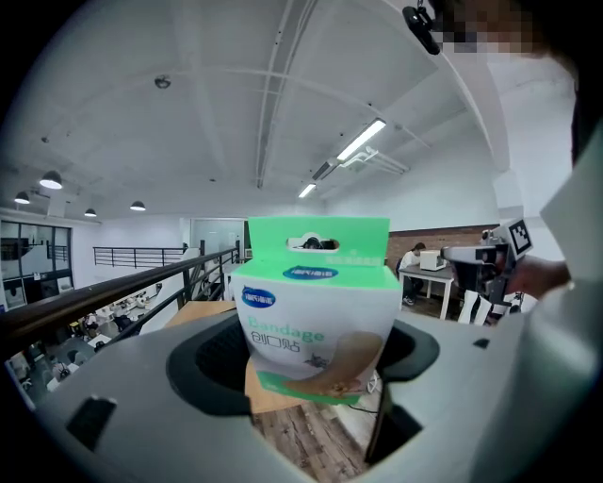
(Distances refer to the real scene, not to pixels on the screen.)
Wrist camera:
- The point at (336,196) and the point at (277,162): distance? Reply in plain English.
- Straight-line distance, the point at (336,196) to the point at (277,162): 261 cm.
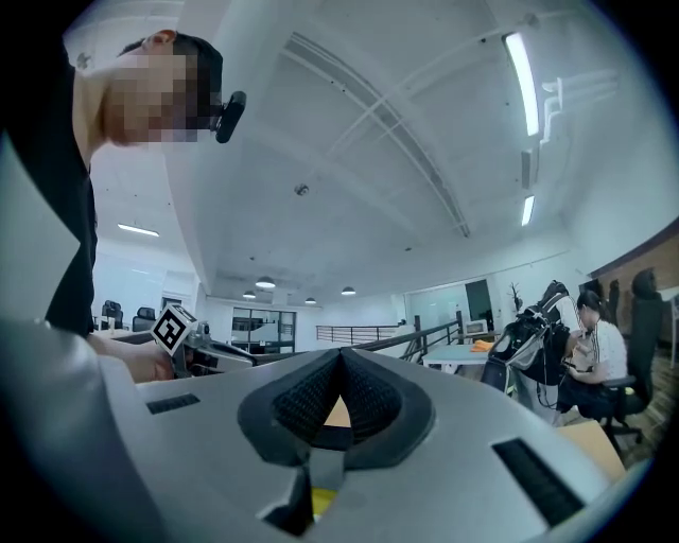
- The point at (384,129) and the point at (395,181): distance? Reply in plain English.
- Straight-line distance, the point at (384,129) to the point at (395,181): 107 cm.
